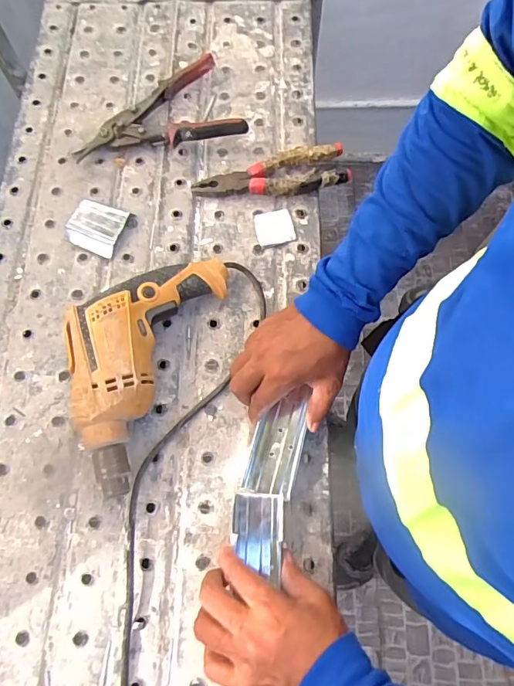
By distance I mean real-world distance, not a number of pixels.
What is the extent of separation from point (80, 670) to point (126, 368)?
272 millimetres

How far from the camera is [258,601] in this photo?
361 millimetres

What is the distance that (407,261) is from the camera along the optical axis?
39.4cm

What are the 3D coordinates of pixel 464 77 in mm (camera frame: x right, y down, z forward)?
(146, -186, 329)

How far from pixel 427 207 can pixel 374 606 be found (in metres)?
1.161

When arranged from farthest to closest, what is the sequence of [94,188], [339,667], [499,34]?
[94,188], [339,667], [499,34]

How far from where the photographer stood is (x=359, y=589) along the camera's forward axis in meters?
1.216

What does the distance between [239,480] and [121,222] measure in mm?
336

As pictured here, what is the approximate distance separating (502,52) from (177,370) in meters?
0.393

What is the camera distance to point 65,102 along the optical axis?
667 mm

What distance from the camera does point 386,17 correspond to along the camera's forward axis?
3.908ft

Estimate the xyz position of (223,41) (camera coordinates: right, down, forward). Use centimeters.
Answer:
(-5.0, -44.6, 69.3)

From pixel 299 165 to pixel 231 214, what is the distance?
11.0 cm

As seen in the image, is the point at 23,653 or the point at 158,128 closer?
the point at 23,653

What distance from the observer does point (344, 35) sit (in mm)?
1225

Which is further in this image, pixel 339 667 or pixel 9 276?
pixel 9 276

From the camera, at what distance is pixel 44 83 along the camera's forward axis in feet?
2.201

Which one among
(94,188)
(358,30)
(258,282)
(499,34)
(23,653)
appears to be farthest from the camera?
(358,30)

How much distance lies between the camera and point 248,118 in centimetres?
64.6

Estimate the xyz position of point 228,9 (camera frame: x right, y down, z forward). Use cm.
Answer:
(-4.4, -50.8, 71.4)

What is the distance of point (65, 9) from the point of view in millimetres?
720

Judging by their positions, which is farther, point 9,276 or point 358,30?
point 358,30

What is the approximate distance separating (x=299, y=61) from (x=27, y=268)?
47.9 cm
